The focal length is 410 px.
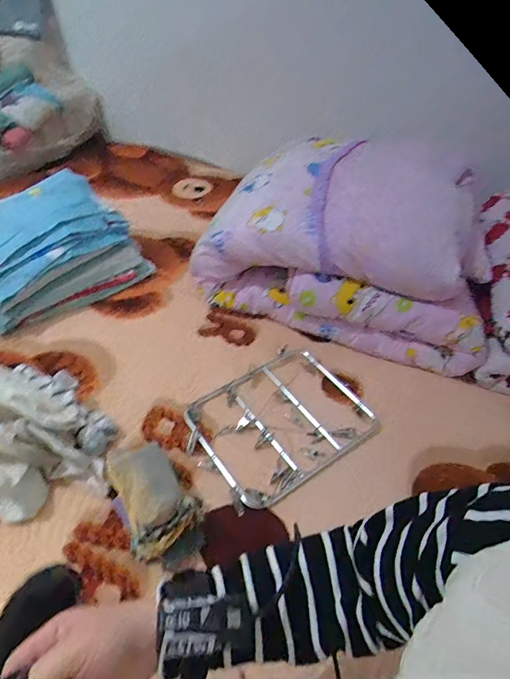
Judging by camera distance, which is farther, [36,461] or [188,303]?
[188,303]

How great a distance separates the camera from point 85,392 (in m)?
0.821

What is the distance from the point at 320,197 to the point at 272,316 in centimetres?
31.1

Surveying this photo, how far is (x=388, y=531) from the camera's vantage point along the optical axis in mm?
352

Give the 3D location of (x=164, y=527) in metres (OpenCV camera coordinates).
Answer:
(-0.124, 0.258, 0.558)

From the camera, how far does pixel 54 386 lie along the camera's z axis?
0.721 m

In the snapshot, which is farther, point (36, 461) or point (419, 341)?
point (419, 341)

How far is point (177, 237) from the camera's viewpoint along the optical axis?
1295mm

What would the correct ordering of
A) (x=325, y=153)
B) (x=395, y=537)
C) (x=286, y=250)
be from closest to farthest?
(x=395, y=537), (x=286, y=250), (x=325, y=153)

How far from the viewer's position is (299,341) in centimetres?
104.2

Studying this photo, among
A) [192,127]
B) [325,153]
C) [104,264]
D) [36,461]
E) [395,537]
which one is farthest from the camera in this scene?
[192,127]

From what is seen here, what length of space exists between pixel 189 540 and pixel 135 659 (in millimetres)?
328

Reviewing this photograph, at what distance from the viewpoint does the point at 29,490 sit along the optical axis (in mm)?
637

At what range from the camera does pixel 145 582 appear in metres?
0.580

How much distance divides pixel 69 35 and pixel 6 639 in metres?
1.927

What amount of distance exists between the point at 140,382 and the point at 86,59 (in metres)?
1.492

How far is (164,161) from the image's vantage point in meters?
1.688

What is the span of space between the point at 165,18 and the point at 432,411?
1.376 meters

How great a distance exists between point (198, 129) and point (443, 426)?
1423 mm

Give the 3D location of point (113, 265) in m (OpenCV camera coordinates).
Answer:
(-0.362, -0.191, 1.047)

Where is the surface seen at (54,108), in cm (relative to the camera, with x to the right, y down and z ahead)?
(-73.7, -85.0, 149.8)

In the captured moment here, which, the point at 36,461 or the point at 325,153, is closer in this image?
the point at 36,461

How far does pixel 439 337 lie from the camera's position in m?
0.958
